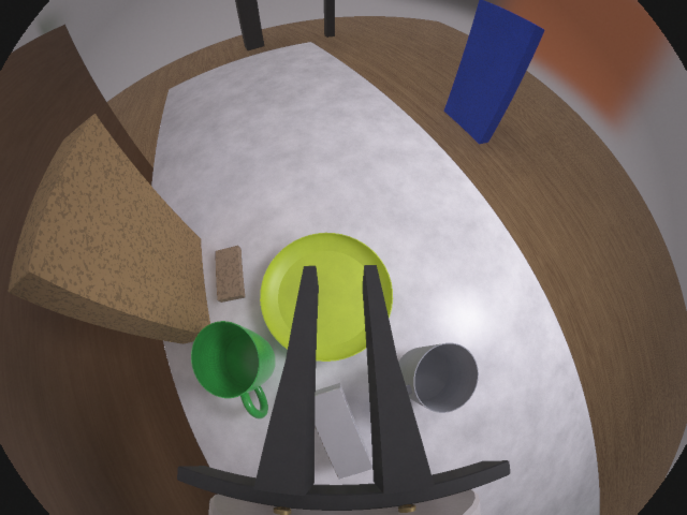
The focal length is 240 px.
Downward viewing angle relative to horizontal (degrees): 67
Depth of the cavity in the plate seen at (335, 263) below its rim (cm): 1.7
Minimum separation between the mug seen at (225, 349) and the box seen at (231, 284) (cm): 4.8
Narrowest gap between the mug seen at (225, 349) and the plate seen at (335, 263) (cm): 1.1
